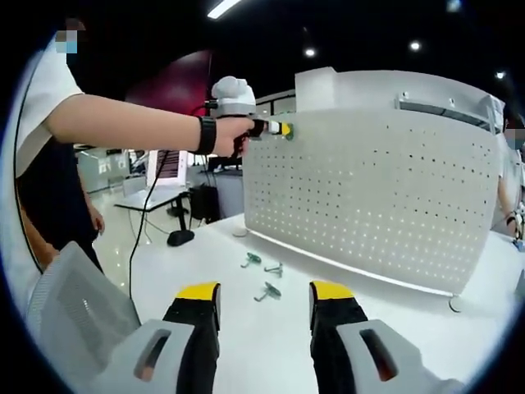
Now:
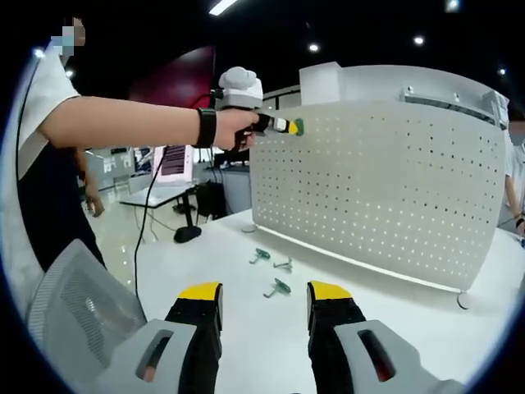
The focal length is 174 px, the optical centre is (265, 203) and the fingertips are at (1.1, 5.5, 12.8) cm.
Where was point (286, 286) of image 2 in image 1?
[276, 290]
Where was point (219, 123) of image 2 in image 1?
[219, 131]
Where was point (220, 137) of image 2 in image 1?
[219, 144]
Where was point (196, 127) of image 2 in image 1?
[197, 134]
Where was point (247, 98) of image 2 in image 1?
[240, 106]
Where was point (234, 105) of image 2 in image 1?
[229, 114]
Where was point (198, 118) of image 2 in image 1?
[198, 125]
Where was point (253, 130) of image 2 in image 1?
[250, 136]
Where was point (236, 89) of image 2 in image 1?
[229, 98]
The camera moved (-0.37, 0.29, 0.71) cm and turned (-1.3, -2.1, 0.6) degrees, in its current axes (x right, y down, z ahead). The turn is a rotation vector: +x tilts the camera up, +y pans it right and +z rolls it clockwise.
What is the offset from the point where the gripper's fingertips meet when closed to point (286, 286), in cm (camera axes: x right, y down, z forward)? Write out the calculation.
Same point in image 1: (276, 290)
Lens distortion: small
Without the rotation = (276, 290) rotated by (1.3, 2.1, -0.6) degrees = (283, 285)
Disparity in x = 283 - 286 = -3 px, too small to triangulate
Depth ~ 30.4 cm
Right of the camera ~ 4.0 cm
Down from the camera ~ 15.9 cm
Offset = (right, down, depth) - fingertips = (4.0, 15.9, 30.4) - (1.1, 5.5, 12.8) = (2.9, 10.4, 17.6) cm
Is that point where the fingertips would close? no
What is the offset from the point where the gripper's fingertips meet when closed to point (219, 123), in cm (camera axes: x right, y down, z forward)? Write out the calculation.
Same point in image 1: (219, 131)
Lens distortion: small
Without the rotation = (219, 131) rotated by (1.3, 2.1, -0.6) degrees = (225, 127)
Disparity in x = 225 - 219 = 6 px, too small to triangulate
Depth ~ 22.5 cm
Right of the camera ~ -6.6 cm
Down from the camera ~ -11.5 cm
Offset = (right, down, depth) - fingertips = (-6.6, -11.5, 22.5) - (1.1, 5.5, 12.8) = (-7.7, -17.0, 9.7) cm
Is that point where the fingertips would close? no
